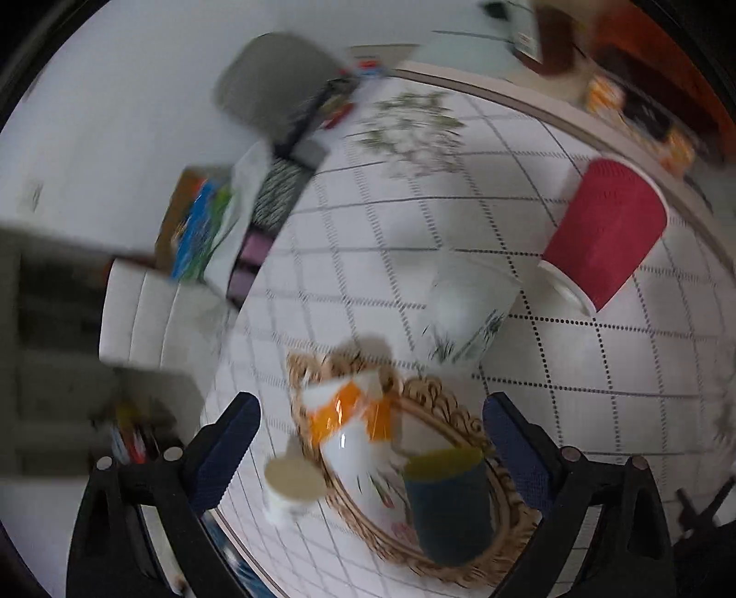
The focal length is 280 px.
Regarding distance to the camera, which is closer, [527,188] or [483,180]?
[527,188]

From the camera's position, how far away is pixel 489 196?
247mm

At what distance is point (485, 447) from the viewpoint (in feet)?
0.735

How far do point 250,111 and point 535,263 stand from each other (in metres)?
1.040

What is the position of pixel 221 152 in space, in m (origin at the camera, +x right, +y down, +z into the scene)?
(-0.568, -0.610, 0.842)

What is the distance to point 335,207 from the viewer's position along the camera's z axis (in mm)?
339

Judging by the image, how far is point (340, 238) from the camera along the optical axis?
1.078ft

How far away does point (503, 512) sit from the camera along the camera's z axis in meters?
0.196

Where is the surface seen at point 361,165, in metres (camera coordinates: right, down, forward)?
(-0.011, -0.187, 0.327)

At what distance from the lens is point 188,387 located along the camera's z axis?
1.874m

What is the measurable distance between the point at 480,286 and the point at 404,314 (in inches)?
3.18

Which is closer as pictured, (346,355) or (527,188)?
(527,188)

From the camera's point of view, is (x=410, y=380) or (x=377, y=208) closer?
(x=410, y=380)

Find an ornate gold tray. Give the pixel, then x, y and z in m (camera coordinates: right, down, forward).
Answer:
[460,414], at (0.086, 0.097, 0.242)

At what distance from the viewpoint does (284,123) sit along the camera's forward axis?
2.803ft

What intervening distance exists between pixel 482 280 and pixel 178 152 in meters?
1.076

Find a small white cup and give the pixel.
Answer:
[292,488]

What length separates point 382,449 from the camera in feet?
0.903

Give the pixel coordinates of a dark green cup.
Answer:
(449, 506)

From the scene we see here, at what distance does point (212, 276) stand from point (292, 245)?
0.719 meters

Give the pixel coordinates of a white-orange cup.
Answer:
(354, 423)
